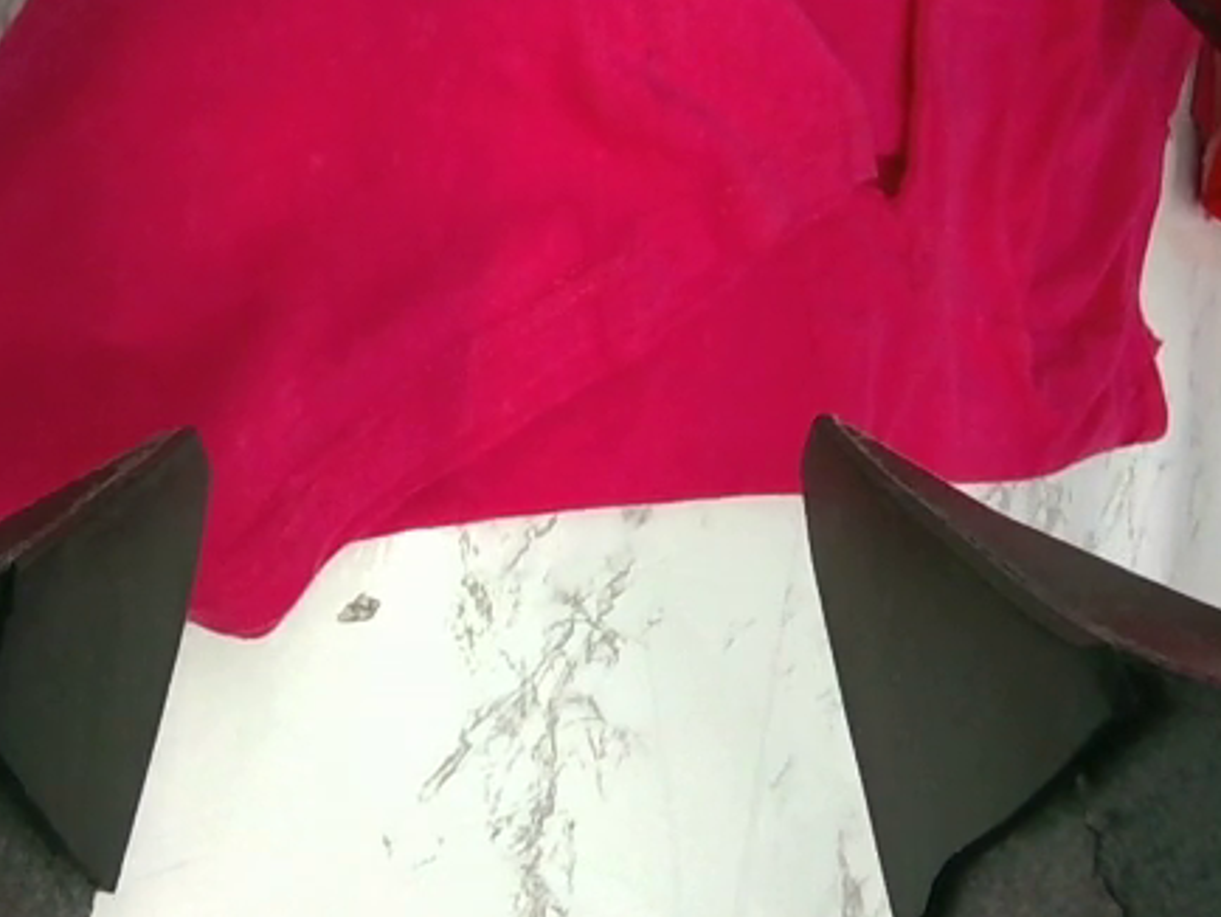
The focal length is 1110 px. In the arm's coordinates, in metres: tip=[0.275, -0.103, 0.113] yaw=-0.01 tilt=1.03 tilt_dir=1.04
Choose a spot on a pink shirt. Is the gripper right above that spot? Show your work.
Pink shirt: at (521, 113)
Going straight down, the gripper lands at: (227, 400)
Gap right in the picture ≈ 0.079 m
Gap up in the picture ≈ 0.063 m
Picture right, in the arm's axes = (cos(yaw), sin(yaw)) = (cos(-0.01), sin(-0.01)) = (1.000, -0.010)
Picture up, in the arm's axes = (-sin(yaw), cos(yaw)) = (0.010, 1.000)
Move = gap right * picture right + gap up * picture up = 0.079 * (1.000, -0.010) + 0.063 * (0.010, 1.000) = (0.080, 0.062) m
Goal = tip + move = (0.275, -0.103) + (0.080, 0.062) = (0.355, -0.041) m
Distance to move = sqrt(0.080^2 + 0.062^2) = 0.101 m
Lined up (within 0.02 m)? 0.101 >= 0.02, so no
